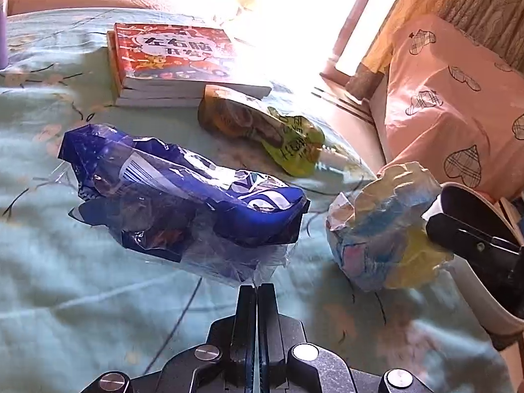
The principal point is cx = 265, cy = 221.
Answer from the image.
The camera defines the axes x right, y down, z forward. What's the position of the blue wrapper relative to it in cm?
(-2.1, -0.6, 9.9)
